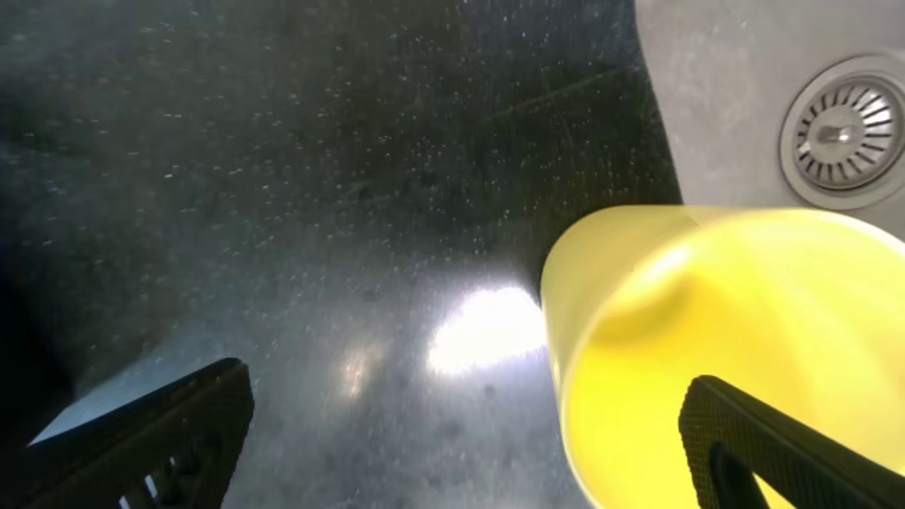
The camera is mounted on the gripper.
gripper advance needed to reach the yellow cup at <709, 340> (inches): 2.0
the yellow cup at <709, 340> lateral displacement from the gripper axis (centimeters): 8.0 right
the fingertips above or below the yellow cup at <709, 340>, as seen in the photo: below
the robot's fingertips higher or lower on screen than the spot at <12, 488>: higher
